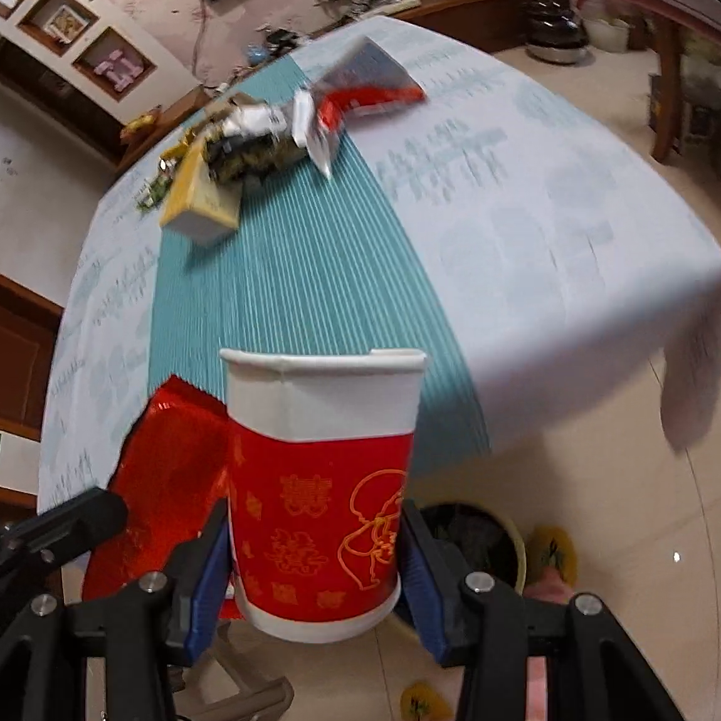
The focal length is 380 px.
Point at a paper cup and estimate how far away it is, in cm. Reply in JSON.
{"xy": [321, 430], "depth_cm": 8.2}
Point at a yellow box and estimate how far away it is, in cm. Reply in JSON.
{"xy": [200, 209], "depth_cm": 26.7}
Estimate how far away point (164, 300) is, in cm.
32.1
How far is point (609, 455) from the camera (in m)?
0.602
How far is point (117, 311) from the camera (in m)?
0.370
